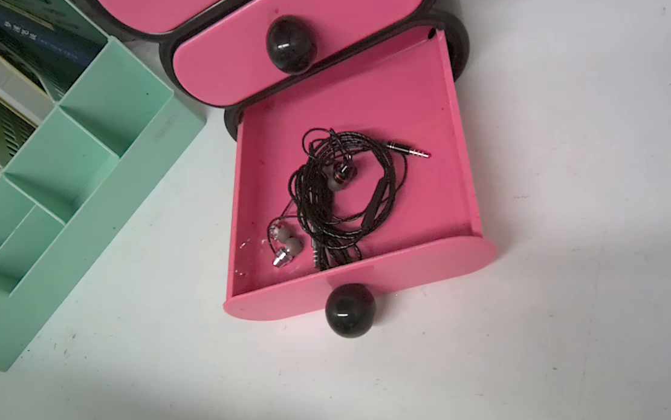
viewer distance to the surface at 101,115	466 millimetres.
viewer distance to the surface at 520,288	218 millimetres.
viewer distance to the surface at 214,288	346 millimetres.
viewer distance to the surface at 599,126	238 millimetres.
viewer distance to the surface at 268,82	305 millimetres.
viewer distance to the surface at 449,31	278 millimetres.
